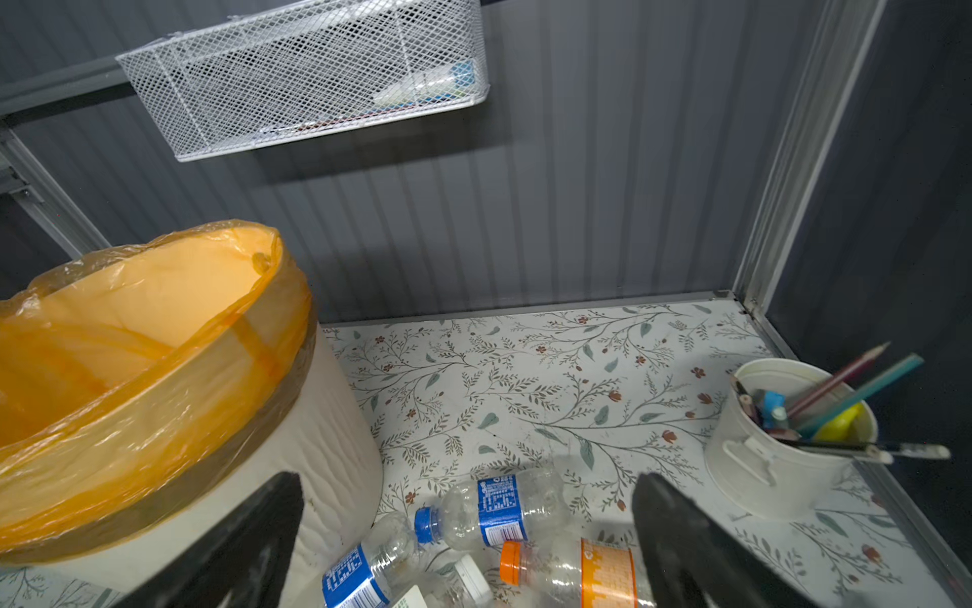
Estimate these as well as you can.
Which sideways direction, as seen in the image, moves the gripper away from the blue-capped bottle at column 494, row 510?
left

For the blue-capped bottle at column 494, row 510 to reach the location of the orange-capped bottle at column 573, row 574, what distances along the camera's left/right, up/down and forward/back are needed? (in m)
right: 0.062m / down: 0.020m / back: 0.050m

